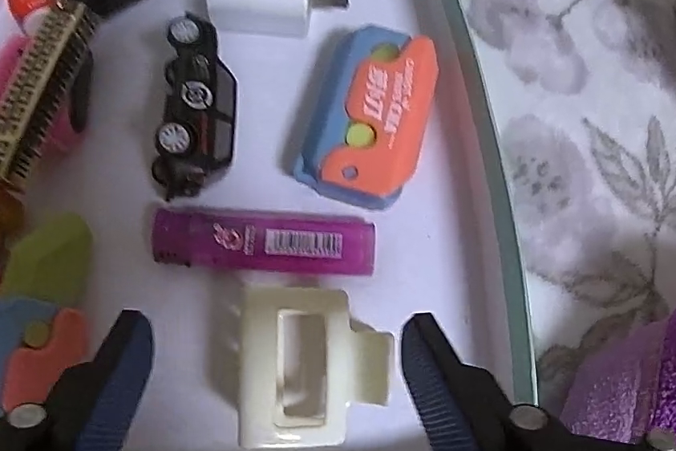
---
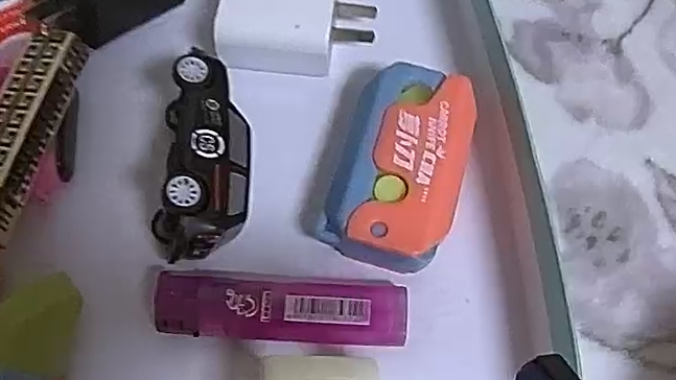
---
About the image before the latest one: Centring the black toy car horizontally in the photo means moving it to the right.
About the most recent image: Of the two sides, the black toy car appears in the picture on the left.
